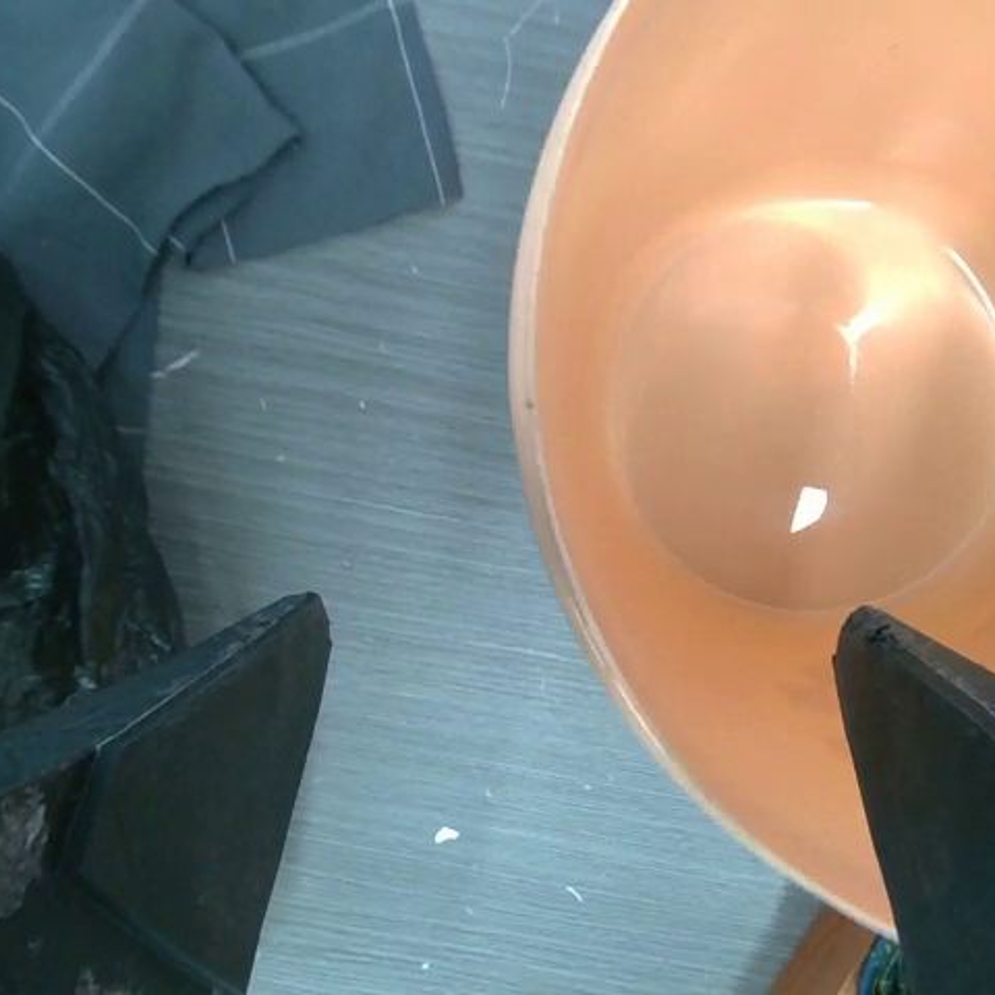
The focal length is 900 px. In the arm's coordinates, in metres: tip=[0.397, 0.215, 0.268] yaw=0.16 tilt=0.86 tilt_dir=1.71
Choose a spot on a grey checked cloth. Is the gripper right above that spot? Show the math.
Grey checked cloth: at (125, 133)
Spot straight below the gripper: (575, 606)
Error right in the image ≈ -0.180 m
Error up in the image ≈ 0.165 m
Image right, in the arm's axes = (cos(yaw), sin(yaw)) = (cos(0.16), sin(0.16)) = (0.987, 0.159)
Image up, in the arm's axes = (-sin(yaw), cos(yaw)) = (-0.159, 0.987)
Move = error right × image right + error up × image up = -0.180 × (0.987, 0.159) + 0.165 × (-0.159, 0.987) = (-0.204, 0.134) m
Target = tip + move = (0.397, 0.215) + (-0.204, 0.134) = (0.193, 0.349) m
Distance to move = √((-0.204)² + 0.134²) = 0.244 m
Lined up (within 0.02 m)? 0.244 ≥ 0.02, so no
